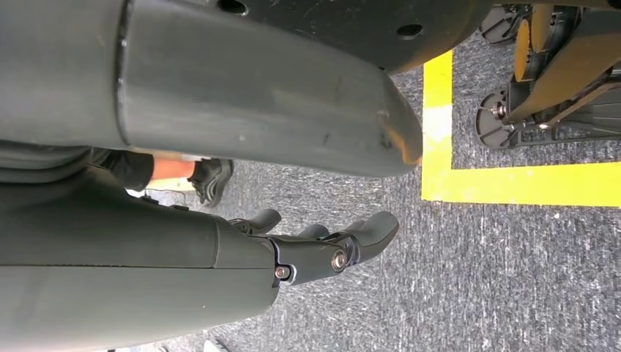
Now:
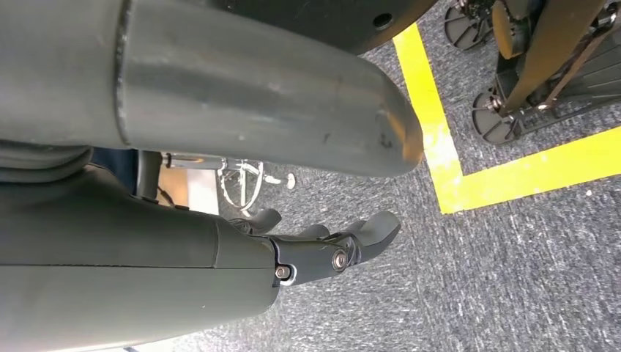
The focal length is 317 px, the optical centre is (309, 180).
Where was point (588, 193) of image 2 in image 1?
[556, 216]
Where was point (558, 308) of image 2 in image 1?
[495, 305]
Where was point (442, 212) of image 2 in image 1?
[422, 197]
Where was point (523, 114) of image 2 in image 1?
[525, 127]
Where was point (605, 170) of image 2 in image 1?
[578, 200]
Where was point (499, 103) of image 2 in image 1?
[504, 111]
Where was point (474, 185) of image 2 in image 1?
[459, 180]
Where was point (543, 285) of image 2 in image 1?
[489, 284]
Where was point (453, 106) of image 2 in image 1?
[462, 98]
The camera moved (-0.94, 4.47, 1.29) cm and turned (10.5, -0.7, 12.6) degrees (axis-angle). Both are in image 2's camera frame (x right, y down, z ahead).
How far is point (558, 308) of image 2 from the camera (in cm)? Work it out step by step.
In image 1: (495, 305)
Lens distortion: small
With the camera's turn undone = (495, 305) rotated by (-10.5, 0.7, -12.6) degrees = (548, 329)
Parallax in y = 329 - 308 = 21 px
Pixels from centre = 329 - 180 = 149 px
Depth = (focal length * move down - pixels from centre * move ahead) / parallax = (317 * 4.47 - 149 * 1.29) / 21 = (1416.99 - 192.21) / 21 = 1224.78 / 21 = 58.3 cm
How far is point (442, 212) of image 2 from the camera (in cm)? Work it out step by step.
In image 1: (422, 197)
Lens distortion: small
With the camera's turn undone = (422, 197) rotated by (-10.5, 0.7, -12.6) degrees = (436, 230)
Parallax in y = 230 - 212 = 18 px
Pixels from centre = 230 - 180 = 50 px
Depth = (focal length * move down - pixels from centre * move ahead) / parallax = (317 * 4.47 - 50 * 1.29) / 18 = (1416.99 - 64.5) / 18 = 1352.49 / 18 = 75.1 cm
